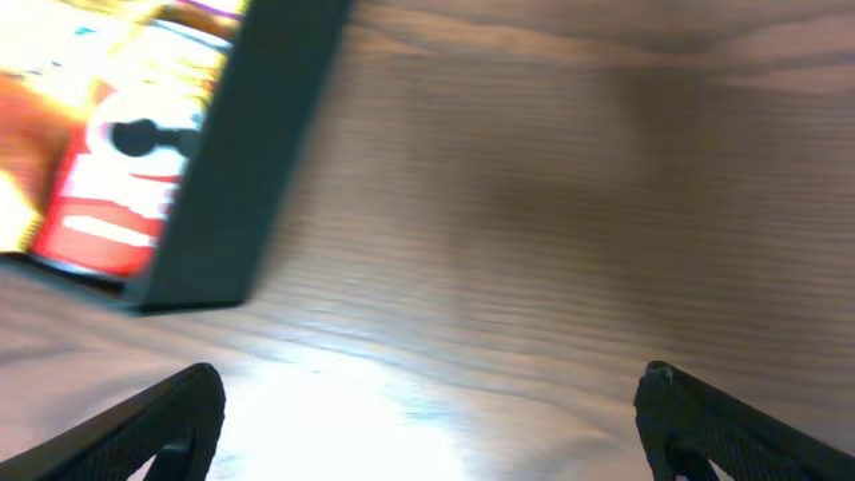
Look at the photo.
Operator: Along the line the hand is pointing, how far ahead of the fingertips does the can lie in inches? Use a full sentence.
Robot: The forward offset of the can from the gripper's fingertips along the gripper's axis is 3.5 inches.
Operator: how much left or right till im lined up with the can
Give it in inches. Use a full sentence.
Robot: The side offset from the fingertips to the can works out to 4.3 inches to the left.
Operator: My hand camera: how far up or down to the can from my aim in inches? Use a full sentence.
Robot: In the eye-in-hand camera, the up/down gap between the gripper's aim and the can is 1.4 inches up.
